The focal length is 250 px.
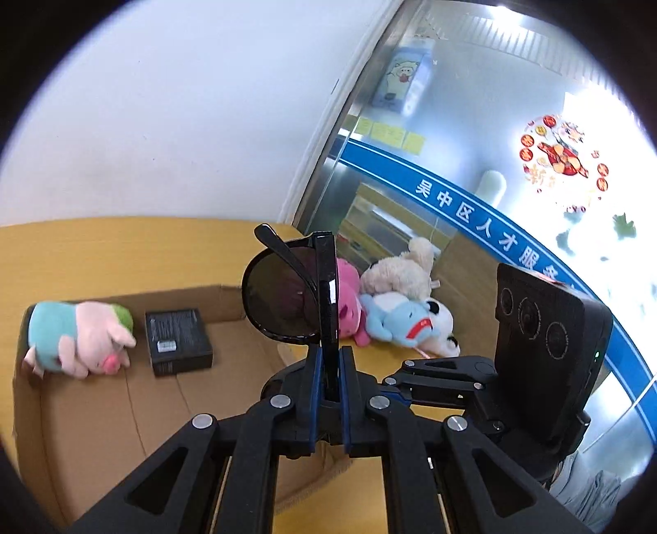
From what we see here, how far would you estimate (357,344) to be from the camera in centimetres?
58.5

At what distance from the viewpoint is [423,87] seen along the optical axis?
663mm

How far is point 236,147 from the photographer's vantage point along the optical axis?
2.338ft

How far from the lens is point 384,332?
567mm

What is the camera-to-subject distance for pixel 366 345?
59.0 centimetres

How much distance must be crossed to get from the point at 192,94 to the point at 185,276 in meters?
0.54

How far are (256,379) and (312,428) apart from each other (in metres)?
0.36

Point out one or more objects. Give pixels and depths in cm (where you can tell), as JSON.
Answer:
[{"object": "table", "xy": [103, 255]}, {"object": "plush pig", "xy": [78, 337]}, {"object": "flat black box", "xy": [179, 341], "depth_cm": 32.5}, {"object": "open cardboard box", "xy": [82, 411]}]

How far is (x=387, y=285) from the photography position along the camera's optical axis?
2.174ft

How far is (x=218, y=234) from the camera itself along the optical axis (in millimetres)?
746

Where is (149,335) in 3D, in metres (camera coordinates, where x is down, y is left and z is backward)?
(0.077, 0.273, -0.305)

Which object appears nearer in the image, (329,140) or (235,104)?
(235,104)

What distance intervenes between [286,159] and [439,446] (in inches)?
38.53

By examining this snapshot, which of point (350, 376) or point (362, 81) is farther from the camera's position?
point (362, 81)

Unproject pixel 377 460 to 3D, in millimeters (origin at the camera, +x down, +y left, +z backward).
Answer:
(298, -79, -348)

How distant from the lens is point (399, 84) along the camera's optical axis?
72.1 centimetres

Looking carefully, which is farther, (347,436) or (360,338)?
(360,338)

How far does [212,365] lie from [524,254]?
779 millimetres
